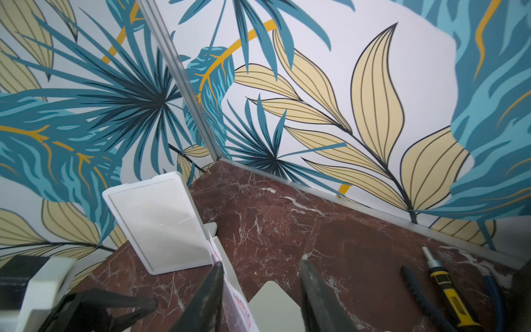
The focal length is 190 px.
- the screwdriver at (448, 293) offset left or right of the fingertips: right 27.8 cm
- camera-to-empty white rack at (160, 221) distance: 39.6 cm
- claw alignment to the sheet at (244, 313): left 1.5 cm, down 8.6 cm
- L/R of the empty white rack at (160, 221) w.r.t. gripper: left
- gripper advance to level with the screwdriver at (448, 293): 10.8 cm
